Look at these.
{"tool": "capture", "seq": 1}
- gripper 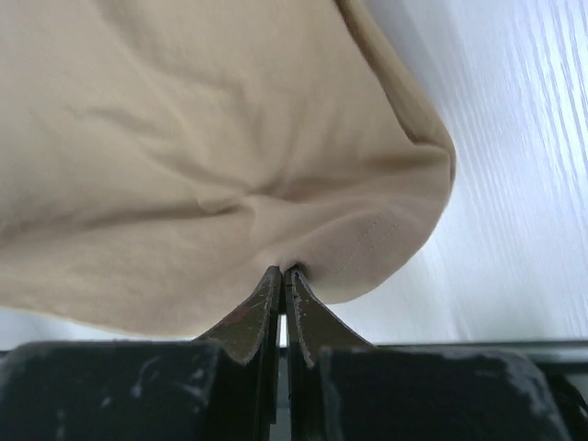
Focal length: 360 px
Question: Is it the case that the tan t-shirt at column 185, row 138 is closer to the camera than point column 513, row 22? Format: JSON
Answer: {"estimate": false}

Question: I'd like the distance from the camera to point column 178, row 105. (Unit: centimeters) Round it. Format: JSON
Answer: {"estimate_cm": 25}

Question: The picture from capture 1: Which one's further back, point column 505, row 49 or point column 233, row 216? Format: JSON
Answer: {"estimate": "point column 233, row 216"}

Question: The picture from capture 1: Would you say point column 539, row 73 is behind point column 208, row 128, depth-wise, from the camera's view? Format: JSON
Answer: {"estimate": false}

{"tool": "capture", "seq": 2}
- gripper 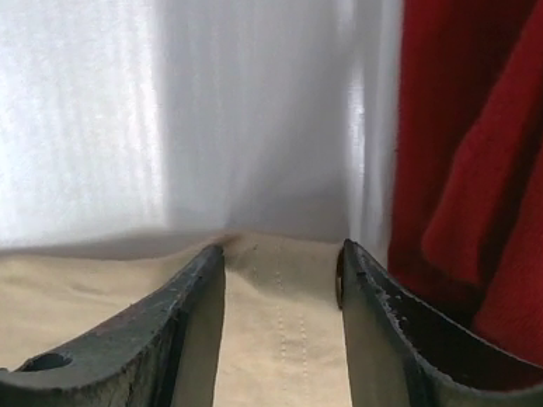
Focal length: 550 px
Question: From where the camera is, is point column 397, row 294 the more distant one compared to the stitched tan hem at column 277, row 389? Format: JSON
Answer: {"estimate": false}

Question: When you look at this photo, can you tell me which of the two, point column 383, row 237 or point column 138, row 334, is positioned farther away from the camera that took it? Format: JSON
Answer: {"estimate": "point column 383, row 237"}

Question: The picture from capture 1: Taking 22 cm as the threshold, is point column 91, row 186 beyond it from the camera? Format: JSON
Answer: {"estimate": true}

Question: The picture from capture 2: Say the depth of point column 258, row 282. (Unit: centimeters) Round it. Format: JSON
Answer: {"estimate_cm": 16}

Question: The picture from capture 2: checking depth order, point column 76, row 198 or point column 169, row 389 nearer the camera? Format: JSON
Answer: {"estimate": "point column 169, row 389"}

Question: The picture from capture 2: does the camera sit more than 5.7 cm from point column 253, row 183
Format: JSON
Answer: {"estimate": true}

